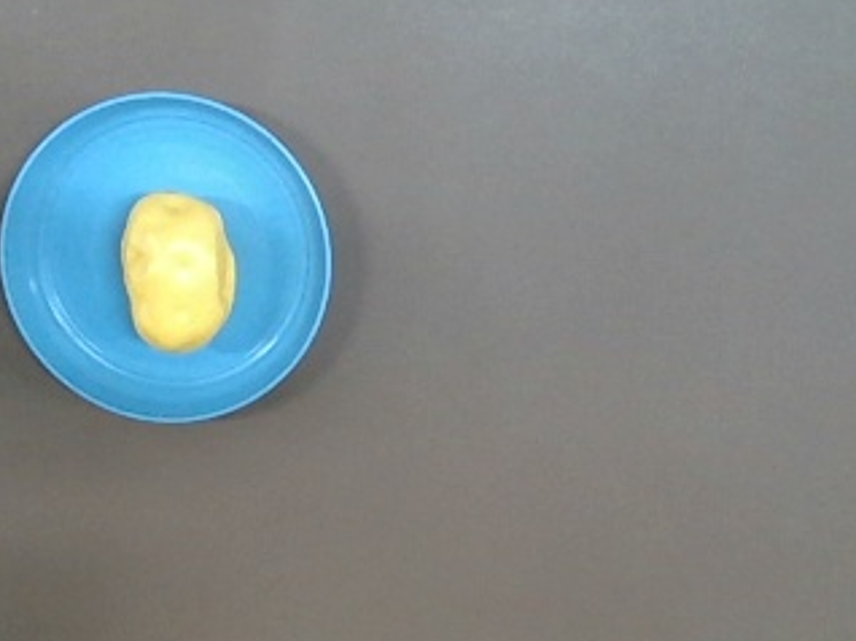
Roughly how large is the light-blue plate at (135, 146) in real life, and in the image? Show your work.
Actual size ≈ 19.9 cm
Opposite edges: (165, 92), (165, 421)
Size in the image = 421 - 92 = 329 px
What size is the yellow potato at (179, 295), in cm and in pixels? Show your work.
Actual size ≈ 9.0 cm
Opposite edges: (179, 195), (179, 351)
Size in the image = 351 - 195 = 156 px
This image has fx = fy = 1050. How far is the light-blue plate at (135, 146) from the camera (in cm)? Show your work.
Depth = focal length * actual size / size in the image = 1050 * 19.9 / 329 = 63.5 cm
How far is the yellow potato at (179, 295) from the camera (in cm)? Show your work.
Depth = focal length * actual size / size in the image = 1050 * 9.0 / 156 = 60.6 cm
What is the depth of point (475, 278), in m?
0.63
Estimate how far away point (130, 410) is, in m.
0.65
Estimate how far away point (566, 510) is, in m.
0.66
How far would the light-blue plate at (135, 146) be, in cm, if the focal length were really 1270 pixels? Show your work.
Depth = focal length * actual size / size in the image = 1270 * 19.9 / 329 = 76.8 cm
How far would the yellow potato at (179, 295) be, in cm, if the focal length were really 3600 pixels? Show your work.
Depth = focal length * actual size / size in the image = 3600 * 9.0 / 156 = 207.7 cm
